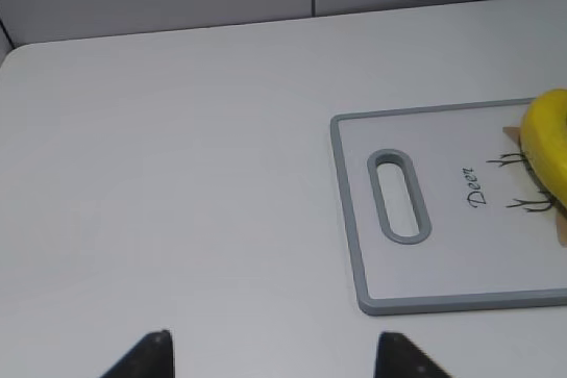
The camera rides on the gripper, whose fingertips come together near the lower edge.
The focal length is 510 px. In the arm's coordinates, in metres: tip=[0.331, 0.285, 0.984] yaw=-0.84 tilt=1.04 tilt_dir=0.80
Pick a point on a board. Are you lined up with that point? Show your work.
Board: pixel (354, 208)
Where the gripper would land, going straight down: below the picture
Offset right in the picture ≈ 0.049 m
Offset up in the picture ≈ 0.234 m
Picture right, in the arm's axes = (cos(yaw), sin(yaw)) = (cos(-0.84), sin(-0.84)) = (0.667, -0.745)
Picture up, in the arm's axes = (-sin(yaw), cos(yaw)) = (0.745, 0.667)
Move = offset right * picture right + offset up * picture up = 0.049 * (0.667, -0.745) + 0.234 * (0.745, 0.667) = (0.207, 0.120) m
Goal = tip + move = (0.331, 0.285) + (0.207, 0.120) = (0.538, 0.405) m
Length of the move = sqrt(0.207^2 + 0.120^2) = 0.239 m
Lined up (within 0.02 m)? 0.239 >= 0.02, so no
